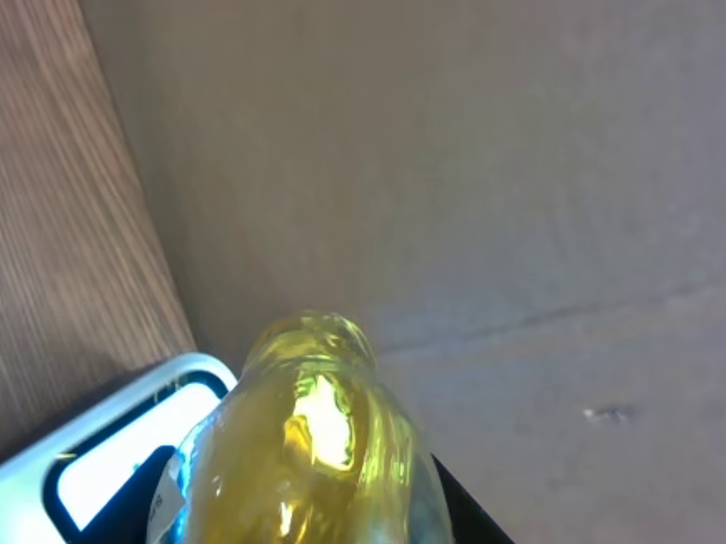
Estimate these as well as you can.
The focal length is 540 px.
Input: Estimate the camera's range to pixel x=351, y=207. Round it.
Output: 29 cm
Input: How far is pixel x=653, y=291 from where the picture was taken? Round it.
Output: 22 cm
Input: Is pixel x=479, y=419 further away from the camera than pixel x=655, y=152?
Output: yes
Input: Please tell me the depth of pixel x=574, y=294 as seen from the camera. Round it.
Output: 24 cm
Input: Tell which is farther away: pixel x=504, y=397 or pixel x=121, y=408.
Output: pixel x=504, y=397
